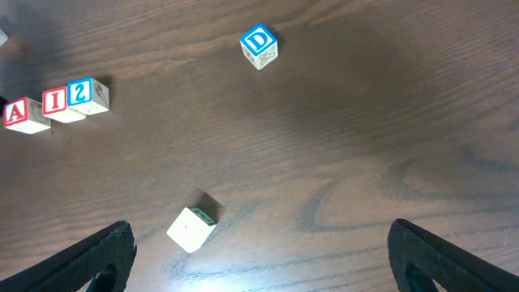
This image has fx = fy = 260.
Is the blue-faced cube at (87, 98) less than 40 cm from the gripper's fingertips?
yes
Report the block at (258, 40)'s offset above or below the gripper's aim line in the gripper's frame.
up: 5.6 cm
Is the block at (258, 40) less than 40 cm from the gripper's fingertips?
yes
